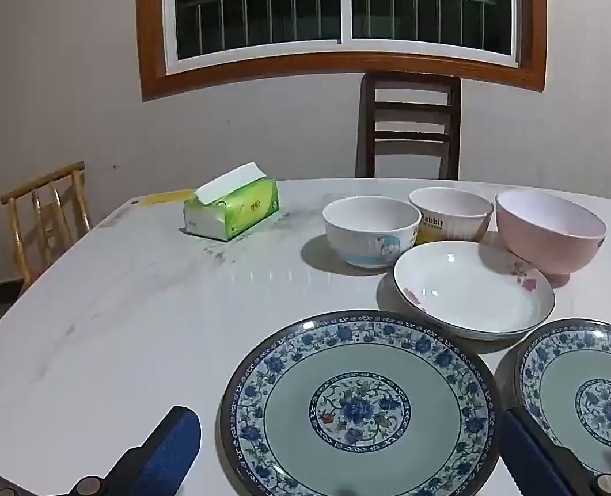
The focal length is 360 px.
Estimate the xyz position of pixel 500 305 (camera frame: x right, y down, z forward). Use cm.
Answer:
(20.2, 5.5, 32.5)

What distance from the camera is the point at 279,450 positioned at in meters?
0.205

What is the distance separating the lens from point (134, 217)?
67.7 centimetres

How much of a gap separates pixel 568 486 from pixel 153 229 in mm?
647

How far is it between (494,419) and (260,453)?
0.534ft

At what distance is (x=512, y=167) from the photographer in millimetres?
1230

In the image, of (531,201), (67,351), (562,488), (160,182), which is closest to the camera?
(562,488)

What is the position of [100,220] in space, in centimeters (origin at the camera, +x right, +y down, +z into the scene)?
(-91.5, -15.5, 139.7)

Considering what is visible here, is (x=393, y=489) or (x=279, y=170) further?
(x=279, y=170)

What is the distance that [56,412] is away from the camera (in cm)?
24.5

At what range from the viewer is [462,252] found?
39.4 centimetres

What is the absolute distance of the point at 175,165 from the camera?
4.283ft

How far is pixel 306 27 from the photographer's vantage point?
124.3cm

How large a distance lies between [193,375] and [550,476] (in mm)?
282

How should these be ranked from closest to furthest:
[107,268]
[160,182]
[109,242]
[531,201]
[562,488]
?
[562,488]
[531,201]
[107,268]
[109,242]
[160,182]

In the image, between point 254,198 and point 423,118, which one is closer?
point 254,198

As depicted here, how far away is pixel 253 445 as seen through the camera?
207 mm

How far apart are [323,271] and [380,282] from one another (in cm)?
6.9

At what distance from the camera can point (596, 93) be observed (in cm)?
103.0

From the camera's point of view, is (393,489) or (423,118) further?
(423,118)

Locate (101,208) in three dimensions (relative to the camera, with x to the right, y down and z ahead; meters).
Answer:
(-0.899, -0.208, 1.375)

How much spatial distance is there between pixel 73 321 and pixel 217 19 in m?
1.359

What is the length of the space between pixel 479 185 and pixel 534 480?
0.743m
